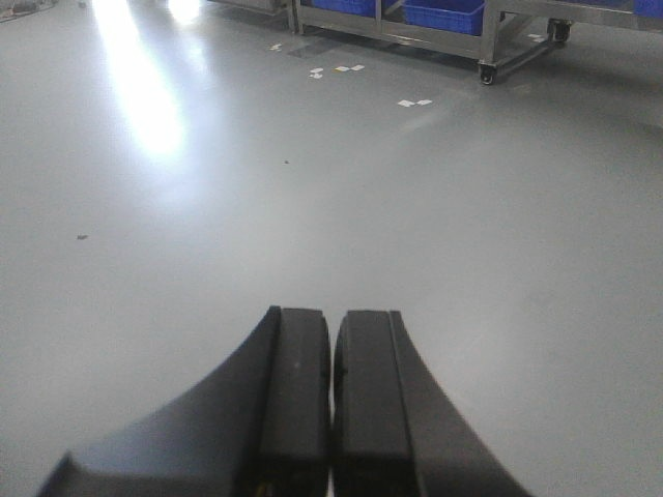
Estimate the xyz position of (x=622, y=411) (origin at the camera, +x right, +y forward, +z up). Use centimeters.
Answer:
(60.8, 103.1, -37.6)

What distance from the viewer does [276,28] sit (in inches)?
135.50

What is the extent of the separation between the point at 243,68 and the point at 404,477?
2973 mm

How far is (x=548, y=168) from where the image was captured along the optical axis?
1783 millimetres

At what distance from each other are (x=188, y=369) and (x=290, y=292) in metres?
0.33

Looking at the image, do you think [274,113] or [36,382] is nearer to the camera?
[36,382]

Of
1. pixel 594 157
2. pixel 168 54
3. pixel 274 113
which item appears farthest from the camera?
pixel 168 54

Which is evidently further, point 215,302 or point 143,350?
point 215,302

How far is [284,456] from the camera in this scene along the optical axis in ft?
0.27

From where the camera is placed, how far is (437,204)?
65.50 inches

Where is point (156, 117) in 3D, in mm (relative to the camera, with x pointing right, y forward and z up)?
(-766, 2433, 507)

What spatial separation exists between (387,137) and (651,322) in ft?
3.81

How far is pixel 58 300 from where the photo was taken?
1.43 metres

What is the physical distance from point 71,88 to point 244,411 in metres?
3.18

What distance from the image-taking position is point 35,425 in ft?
3.64

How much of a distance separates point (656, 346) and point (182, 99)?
87.73 inches

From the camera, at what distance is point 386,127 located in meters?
2.15

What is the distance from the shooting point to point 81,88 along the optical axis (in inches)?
111.88

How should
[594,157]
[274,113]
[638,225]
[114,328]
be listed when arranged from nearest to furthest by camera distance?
[114,328] < [638,225] < [594,157] < [274,113]

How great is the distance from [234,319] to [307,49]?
2156 millimetres

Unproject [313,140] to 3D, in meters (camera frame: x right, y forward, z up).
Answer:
(-0.023, 2.114, 0.349)

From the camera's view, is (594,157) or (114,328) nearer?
(114,328)

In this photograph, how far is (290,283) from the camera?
141.6 cm
